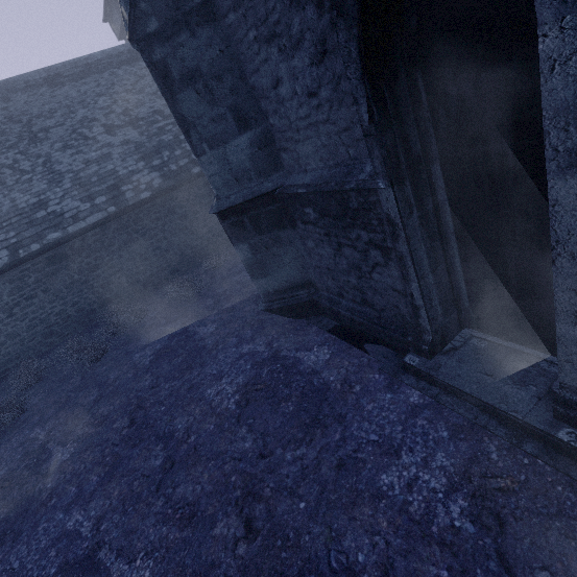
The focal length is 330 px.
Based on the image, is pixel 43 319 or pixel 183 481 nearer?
pixel 183 481

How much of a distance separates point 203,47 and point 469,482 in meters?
5.88

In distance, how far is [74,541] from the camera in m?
4.25

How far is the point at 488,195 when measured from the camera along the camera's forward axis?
299 centimetres

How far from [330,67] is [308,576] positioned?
4.67 meters

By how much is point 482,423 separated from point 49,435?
748cm

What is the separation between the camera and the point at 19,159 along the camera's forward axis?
39.8 ft

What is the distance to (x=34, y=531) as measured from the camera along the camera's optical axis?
4656 mm

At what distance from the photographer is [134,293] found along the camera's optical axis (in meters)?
12.2

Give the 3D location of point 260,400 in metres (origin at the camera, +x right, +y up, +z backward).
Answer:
(-0.41, -1.65, -4.99)

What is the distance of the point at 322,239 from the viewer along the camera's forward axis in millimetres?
4799

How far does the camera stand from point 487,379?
3484mm

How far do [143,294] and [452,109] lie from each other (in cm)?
1175

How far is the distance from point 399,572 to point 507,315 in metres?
2.63

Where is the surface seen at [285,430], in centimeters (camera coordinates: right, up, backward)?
(-3, -181, -431)

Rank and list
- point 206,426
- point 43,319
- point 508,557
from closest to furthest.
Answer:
point 508,557
point 206,426
point 43,319

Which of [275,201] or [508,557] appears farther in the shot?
[275,201]

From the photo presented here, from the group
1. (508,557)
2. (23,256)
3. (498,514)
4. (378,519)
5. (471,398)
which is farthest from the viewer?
(23,256)

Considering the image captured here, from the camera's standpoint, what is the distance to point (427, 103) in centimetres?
298

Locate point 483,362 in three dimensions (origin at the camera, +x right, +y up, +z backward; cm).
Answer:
(218, -82, -367)

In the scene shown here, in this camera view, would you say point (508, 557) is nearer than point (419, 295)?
Yes

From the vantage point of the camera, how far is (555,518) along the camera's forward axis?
2.51m

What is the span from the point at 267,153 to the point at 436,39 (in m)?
2.85
